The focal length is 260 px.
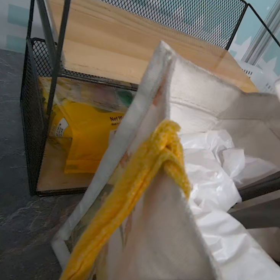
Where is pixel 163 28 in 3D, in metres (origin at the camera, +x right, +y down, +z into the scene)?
(0.037, -0.155, 0.400)

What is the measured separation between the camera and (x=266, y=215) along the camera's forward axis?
141 mm

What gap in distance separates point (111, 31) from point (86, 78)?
90 millimetres

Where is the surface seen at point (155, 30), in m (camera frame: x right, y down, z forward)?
(0.025, -0.143, 0.380)

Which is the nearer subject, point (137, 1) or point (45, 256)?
point (45, 256)

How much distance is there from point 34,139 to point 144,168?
0.904 feet

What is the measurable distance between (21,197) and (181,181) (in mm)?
285

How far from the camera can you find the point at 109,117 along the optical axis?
313 mm

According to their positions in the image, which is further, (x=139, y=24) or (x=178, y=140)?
(x=139, y=24)

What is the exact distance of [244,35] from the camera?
26.78 inches

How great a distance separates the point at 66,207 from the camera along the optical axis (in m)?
0.35

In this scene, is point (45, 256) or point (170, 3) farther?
point (170, 3)

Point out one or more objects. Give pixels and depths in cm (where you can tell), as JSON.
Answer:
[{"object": "yellow snack packet", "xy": [85, 135], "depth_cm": 29.6}, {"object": "crinkly white plastic bag", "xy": [217, 162]}]

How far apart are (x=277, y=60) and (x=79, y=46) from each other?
1.957 feet

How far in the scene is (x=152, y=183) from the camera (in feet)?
0.36

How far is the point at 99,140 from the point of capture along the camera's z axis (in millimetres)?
307

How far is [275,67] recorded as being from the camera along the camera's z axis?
2.191 ft

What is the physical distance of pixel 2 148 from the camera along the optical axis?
381mm
